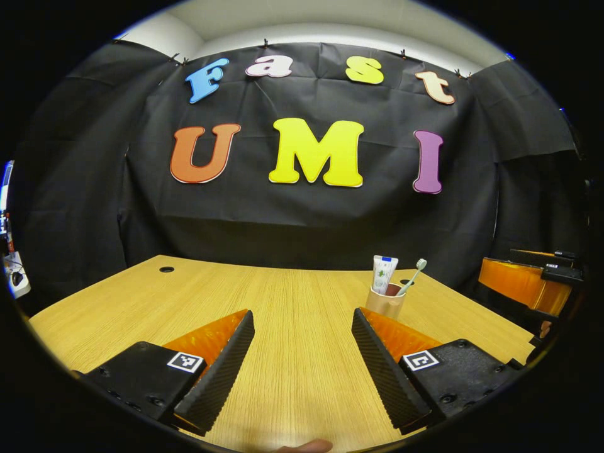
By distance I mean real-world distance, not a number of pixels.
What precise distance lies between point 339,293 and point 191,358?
621 millimetres

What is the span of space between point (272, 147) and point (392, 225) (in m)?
0.628

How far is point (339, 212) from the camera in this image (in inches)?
30.77

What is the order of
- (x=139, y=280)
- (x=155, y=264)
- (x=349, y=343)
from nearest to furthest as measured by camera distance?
(x=349, y=343), (x=139, y=280), (x=155, y=264)

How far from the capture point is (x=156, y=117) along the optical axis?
27.59 inches

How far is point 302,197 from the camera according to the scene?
0.775 meters

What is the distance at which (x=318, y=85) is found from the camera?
2.296 feet

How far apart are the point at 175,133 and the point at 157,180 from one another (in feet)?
0.916

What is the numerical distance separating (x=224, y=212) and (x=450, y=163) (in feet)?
3.461

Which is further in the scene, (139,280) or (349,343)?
(139,280)

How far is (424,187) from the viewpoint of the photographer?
2.444 ft

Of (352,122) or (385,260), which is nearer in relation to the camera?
(385,260)

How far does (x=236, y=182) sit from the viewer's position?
785 mm

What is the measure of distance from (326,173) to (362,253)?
1.306 ft

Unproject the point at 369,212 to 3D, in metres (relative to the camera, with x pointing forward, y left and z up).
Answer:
(0.781, -0.274, 0.063)

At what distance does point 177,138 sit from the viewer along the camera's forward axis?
76.3cm

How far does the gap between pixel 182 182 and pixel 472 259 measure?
1.409 metres

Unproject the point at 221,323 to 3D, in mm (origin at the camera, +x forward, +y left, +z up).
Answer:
(114, 55, -74)

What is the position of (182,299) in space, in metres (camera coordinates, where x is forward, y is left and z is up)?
(0.472, 0.348, -0.238)

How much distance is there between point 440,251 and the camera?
29.04 inches

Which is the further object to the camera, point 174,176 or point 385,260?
point 174,176

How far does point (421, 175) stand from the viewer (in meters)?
0.740

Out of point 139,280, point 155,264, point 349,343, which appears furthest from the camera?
point 155,264
